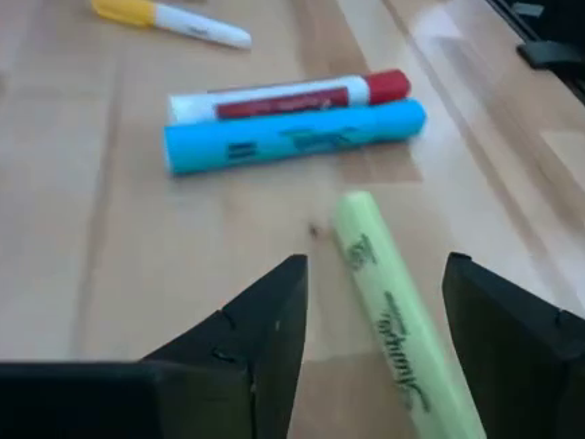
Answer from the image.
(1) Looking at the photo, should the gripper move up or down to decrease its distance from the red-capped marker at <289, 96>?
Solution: up
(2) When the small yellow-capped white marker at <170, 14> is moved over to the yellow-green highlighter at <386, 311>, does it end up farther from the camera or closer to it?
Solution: closer
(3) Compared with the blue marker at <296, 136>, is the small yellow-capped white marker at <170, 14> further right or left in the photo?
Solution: left
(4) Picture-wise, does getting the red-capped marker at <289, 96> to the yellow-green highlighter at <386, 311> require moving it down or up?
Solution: down
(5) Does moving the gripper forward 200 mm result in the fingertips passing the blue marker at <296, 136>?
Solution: yes
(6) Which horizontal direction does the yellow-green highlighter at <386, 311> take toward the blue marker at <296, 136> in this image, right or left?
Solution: left
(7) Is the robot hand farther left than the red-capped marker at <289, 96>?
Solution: no
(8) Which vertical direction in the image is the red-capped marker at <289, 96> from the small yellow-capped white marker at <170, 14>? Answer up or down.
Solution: down
